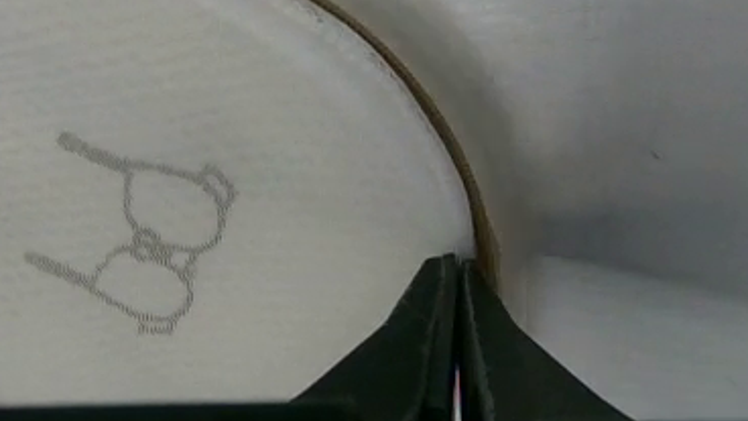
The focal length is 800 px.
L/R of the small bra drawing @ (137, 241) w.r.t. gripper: left
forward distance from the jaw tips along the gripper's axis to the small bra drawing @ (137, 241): 1.4 cm
